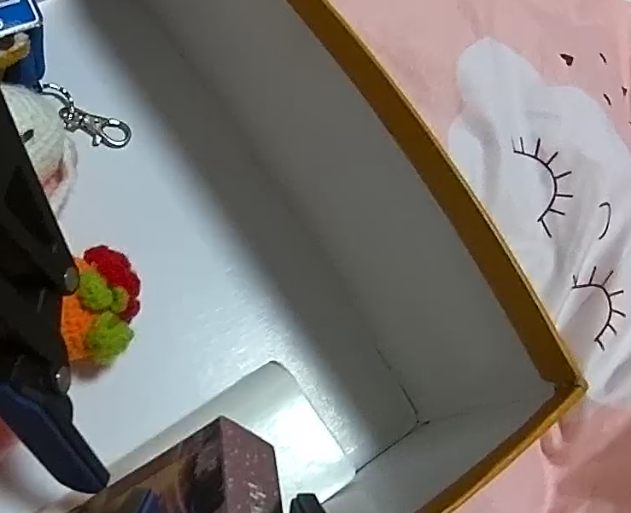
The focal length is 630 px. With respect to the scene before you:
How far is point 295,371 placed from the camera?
0.28 metres

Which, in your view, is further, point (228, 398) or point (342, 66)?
point (228, 398)

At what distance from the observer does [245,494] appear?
5.13 inches

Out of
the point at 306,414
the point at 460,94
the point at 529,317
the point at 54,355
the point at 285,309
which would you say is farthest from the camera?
the point at 460,94

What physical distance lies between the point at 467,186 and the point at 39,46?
18.7 centimetres

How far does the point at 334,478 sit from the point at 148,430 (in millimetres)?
77

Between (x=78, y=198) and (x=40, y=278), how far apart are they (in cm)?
12.7

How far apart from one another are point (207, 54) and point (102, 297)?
13.5 cm

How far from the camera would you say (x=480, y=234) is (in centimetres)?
20.6

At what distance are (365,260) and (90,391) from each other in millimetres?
126

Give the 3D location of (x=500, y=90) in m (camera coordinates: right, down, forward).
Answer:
(0.111, -0.101, 0.363)

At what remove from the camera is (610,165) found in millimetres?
365

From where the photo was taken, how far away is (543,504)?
30.4cm

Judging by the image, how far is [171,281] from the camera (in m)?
0.27

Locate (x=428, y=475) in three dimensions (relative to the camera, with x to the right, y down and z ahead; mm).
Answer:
(41, 74, 210)

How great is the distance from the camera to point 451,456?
21.5cm

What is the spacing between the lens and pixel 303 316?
0.29 meters

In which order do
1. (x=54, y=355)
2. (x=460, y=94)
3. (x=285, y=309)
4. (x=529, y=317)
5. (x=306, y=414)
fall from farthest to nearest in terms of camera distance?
(x=460, y=94)
(x=285, y=309)
(x=306, y=414)
(x=529, y=317)
(x=54, y=355)

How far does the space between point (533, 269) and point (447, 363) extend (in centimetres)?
12.6

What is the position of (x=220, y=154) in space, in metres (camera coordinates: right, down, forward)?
(-0.044, -0.050, 0.302)

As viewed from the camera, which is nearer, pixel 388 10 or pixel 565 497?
pixel 565 497

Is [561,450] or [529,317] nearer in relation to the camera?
[529,317]

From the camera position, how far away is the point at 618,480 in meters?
0.29
